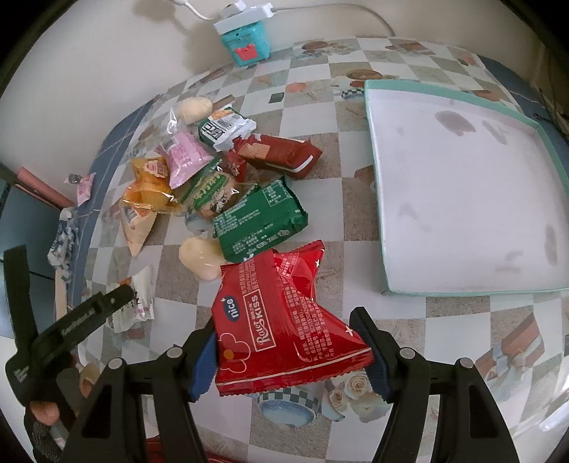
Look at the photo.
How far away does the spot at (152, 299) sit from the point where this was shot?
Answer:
around 0.203 metres
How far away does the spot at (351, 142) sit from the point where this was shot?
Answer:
around 0.191 metres
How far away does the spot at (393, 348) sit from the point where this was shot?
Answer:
around 0.074 metres
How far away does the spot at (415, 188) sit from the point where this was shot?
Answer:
around 0.159 metres
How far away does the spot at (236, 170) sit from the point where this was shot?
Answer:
around 0.199 metres
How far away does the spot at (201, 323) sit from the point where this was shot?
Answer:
around 0.179 metres
